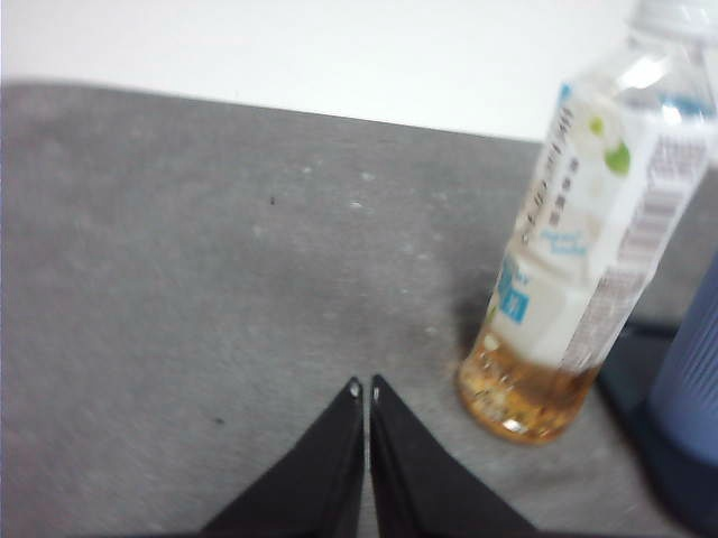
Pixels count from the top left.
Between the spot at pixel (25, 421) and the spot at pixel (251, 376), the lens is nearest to the spot at pixel (25, 421).
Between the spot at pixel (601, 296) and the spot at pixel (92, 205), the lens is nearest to the spot at pixel (601, 296).
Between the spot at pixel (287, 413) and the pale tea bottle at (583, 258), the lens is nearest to the pale tea bottle at (583, 258).
